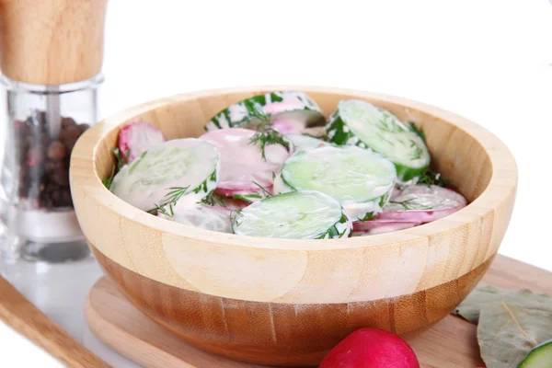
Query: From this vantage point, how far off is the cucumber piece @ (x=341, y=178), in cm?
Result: 50.4
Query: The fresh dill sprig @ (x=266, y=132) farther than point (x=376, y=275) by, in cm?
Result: 9.9
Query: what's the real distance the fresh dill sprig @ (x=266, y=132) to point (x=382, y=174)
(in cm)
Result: 6.6
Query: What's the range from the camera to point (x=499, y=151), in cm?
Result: 52.2
